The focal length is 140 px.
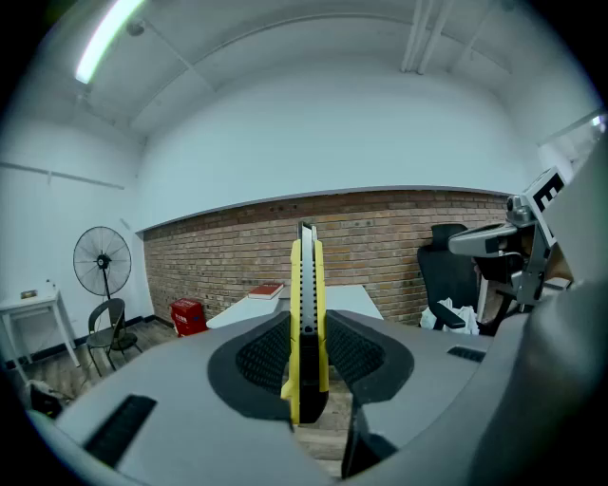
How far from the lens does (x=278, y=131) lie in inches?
36.71

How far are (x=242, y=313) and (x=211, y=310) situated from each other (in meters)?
0.91

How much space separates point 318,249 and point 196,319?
1668mm

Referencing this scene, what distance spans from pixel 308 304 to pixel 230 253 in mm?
1242

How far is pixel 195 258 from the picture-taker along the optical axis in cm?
124.7

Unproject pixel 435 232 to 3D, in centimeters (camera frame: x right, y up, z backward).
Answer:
(84.9, 6.9, -74.0)

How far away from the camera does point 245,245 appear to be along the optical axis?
1141 millimetres

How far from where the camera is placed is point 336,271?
1012 millimetres

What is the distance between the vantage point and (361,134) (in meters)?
0.83

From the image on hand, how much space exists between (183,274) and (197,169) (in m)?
1.11

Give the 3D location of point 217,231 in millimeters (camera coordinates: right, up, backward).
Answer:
(-802, 106, -1193)

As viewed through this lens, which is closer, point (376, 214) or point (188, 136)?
point (376, 214)

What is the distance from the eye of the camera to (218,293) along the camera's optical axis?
1194 mm

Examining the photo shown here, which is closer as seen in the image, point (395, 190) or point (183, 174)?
point (395, 190)

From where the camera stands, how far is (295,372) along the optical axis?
0.09 metres

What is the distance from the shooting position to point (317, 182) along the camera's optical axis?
35.13 inches

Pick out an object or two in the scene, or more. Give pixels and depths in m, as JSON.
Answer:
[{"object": "yellow utility knife", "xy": [307, 305], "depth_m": 0.110}]
